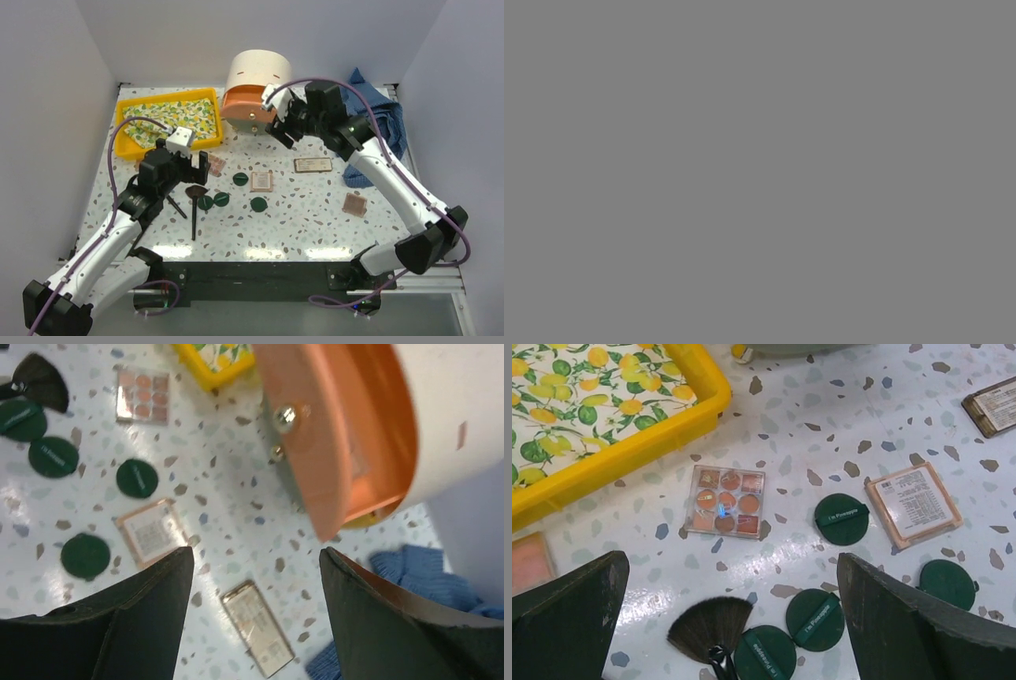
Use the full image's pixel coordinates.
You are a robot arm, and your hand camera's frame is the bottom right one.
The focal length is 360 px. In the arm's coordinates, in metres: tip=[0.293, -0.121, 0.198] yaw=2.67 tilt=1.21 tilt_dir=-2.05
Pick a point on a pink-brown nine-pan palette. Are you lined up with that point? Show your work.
Pink-brown nine-pan palette: at (726, 501)
Where the gripper would land if it went straight down: (738, 602)
Gap right in the image ≈ -0.012 m
Gap up in the image ≈ 0.094 m
Image right, in the arm's axes = (cos(yaw), sin(yaw)) = (cos(2.67), sin(2.67)) = (-0.891, 0.454)
Image up, in the arm's axes = (-sin(yaw), cos(yaw)) = (-0.454, -0.891)
Move = gap right · image right + gap up · image up = -0.012 · (-0.891, 0.454) + 0.094 · (-0.454, -0.891) = (-0.032, -0.089) m
New position = tip + move = (0.293, -0.121) + (-0.032, -0.089) = (0.261, -0.210) m
Length of the move = √((-0.032)² + (-0.089)²) = 0.095 m
Lined up (within 0.02 m)? 0.095 ≥ 0.02, so no
